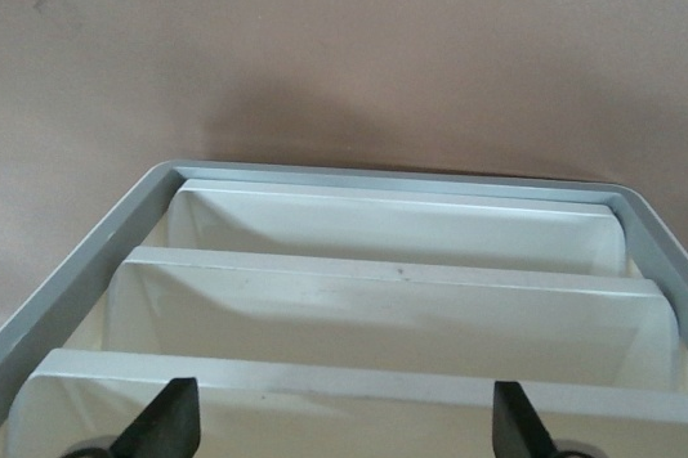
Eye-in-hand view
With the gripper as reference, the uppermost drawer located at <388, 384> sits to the right.
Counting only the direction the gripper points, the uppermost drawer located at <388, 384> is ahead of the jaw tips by 0.8 centimeters.
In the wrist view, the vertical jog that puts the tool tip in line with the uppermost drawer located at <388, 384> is 0.5 centimeters up.
